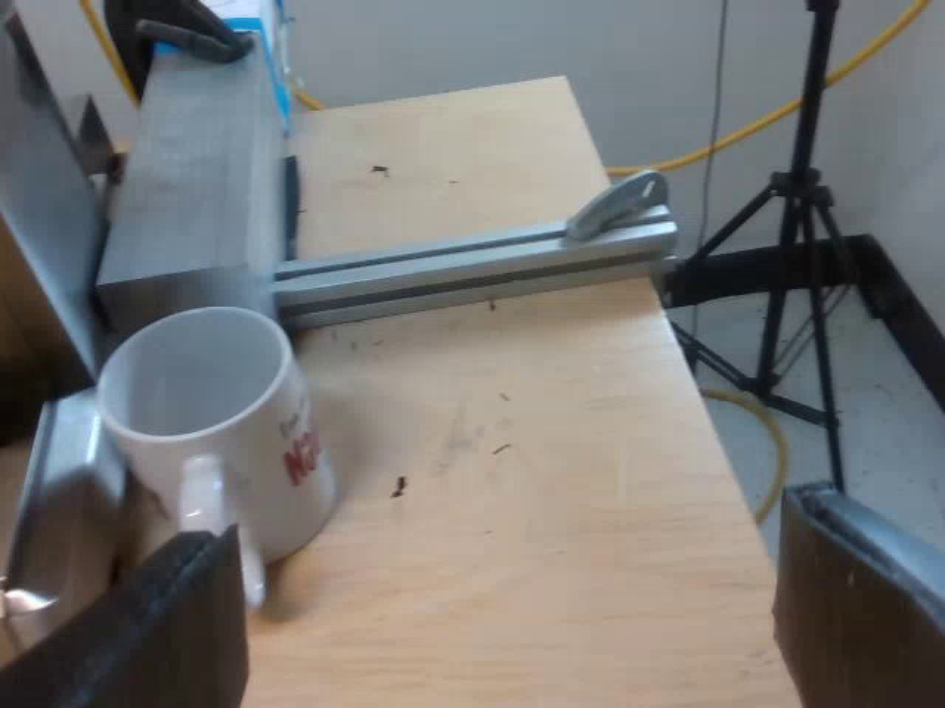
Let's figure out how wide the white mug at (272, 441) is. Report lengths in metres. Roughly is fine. 0.08 metres.
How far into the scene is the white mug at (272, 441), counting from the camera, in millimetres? 377 millimetres.
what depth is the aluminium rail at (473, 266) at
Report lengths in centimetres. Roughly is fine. 52 centimetres.
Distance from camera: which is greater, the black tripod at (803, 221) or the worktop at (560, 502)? The black tripod.
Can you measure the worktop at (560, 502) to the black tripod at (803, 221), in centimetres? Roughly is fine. 85 centimetres.
